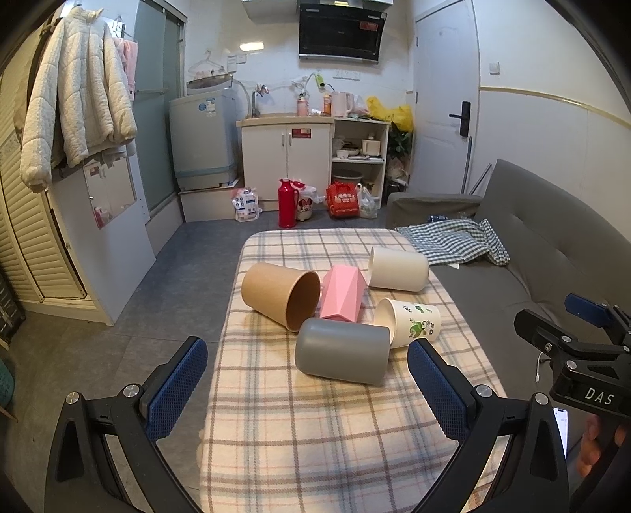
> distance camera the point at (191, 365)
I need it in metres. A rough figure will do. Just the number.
0.09
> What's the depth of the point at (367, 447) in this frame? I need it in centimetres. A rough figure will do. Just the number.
21
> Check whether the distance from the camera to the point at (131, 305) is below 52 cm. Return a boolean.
False
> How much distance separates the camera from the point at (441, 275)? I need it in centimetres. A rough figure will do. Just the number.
79
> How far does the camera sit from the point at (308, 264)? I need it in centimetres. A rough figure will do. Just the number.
48
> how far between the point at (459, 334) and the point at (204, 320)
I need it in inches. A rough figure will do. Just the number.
40
